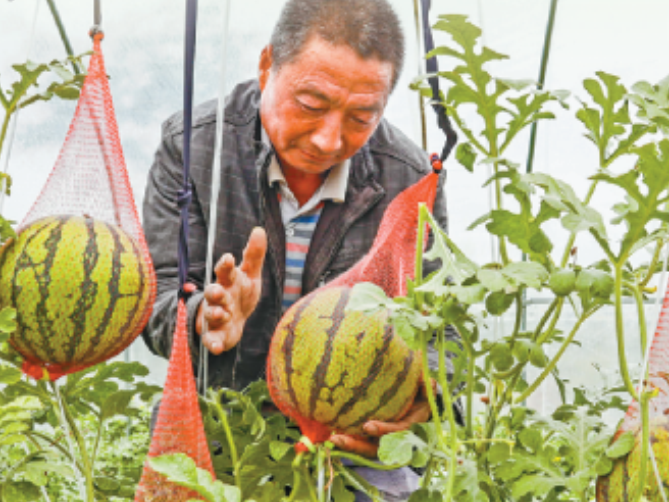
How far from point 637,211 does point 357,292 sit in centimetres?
40

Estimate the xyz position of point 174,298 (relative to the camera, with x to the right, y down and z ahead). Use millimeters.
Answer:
(-334, 103, 1967)

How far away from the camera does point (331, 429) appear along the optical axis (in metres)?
1.42

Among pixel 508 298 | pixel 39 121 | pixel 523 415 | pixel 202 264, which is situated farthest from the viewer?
pixel 39 121

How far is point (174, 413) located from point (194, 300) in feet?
1.10

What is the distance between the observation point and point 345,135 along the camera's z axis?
5.90 feet

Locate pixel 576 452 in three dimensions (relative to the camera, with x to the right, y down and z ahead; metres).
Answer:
(0.36, 0.30, 1.33)

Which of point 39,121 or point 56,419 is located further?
point 39,121

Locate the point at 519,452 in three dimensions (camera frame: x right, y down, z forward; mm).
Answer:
(280, 304, 1344)

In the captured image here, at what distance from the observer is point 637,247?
3.94 feet

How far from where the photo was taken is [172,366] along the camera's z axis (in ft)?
4.49

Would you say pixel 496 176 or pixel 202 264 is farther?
pixel 202 264

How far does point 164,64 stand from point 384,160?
278 cm

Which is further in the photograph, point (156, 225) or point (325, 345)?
point (156, 225)

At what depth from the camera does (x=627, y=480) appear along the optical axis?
1.24 metres

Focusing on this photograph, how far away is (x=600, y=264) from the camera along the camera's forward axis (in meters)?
1.35

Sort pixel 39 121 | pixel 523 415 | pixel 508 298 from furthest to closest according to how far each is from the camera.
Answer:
pixel 39 121
pixel 523 415
pixel 508 298

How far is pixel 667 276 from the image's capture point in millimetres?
1565

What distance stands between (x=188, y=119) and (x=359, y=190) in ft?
2.85

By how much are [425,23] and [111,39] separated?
12.3 feet

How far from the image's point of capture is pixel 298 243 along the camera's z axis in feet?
7.48

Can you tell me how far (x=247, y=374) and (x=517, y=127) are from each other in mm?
1254

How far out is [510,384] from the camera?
1.46 meters
